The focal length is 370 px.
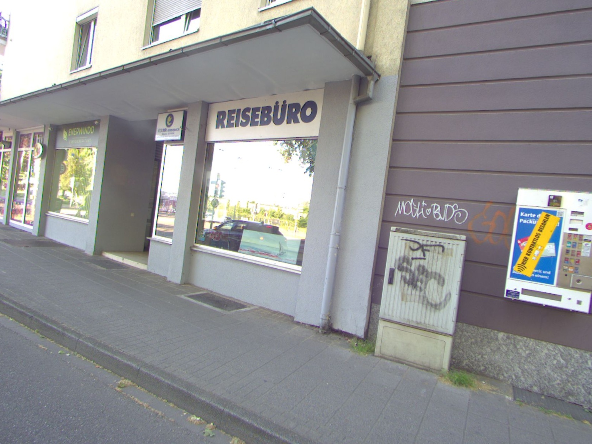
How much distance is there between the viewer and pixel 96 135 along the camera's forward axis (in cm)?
922

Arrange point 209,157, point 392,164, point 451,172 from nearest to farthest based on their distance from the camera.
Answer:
point 451,172 < point 392,164 < point 209,157

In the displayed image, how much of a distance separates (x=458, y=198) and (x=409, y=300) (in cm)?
120

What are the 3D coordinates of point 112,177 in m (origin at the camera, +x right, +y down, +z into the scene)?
(-4.33, -1.01, 8.70)

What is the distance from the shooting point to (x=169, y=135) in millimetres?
7006

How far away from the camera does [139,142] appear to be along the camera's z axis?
915cm

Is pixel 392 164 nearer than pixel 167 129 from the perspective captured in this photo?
Yes

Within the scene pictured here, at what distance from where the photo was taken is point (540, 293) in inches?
131

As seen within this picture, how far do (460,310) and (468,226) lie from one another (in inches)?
34.1

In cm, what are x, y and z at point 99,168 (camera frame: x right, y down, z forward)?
(-459, -120, 862)

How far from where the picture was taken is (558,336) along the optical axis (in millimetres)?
3446

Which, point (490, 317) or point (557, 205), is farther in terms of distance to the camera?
point (490, 317)

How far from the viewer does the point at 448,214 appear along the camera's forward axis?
4.02 metres

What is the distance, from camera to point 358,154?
4.55 meters

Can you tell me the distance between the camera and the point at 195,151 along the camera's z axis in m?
6.49

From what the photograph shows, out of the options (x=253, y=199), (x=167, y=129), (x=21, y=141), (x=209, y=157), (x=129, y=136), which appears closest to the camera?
(x=209, y=157)

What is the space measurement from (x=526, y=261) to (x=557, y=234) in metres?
0.35

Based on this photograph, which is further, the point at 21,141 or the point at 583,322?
the point at 21,141

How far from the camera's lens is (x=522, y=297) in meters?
3.39

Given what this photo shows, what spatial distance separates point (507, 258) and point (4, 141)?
54.5 ft

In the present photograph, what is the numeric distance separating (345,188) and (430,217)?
1049 millimetres

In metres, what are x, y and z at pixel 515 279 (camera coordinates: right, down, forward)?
(2.08, 0.52, 3.43)

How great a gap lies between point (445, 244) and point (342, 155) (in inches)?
65.2
